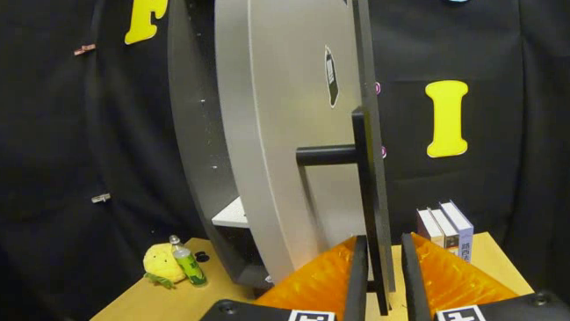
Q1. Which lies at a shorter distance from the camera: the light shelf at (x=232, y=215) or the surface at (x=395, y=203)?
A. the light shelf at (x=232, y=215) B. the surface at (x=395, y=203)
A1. A.

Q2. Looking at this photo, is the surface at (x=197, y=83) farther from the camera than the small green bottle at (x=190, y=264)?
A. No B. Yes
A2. A.

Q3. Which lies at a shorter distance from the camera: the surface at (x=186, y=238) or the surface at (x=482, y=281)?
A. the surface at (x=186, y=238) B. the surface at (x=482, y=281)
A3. B.

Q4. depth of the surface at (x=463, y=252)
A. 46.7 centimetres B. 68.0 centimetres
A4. A.

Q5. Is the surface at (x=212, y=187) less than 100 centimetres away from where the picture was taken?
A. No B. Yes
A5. B.

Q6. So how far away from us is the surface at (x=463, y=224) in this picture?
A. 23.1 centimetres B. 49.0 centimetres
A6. B.

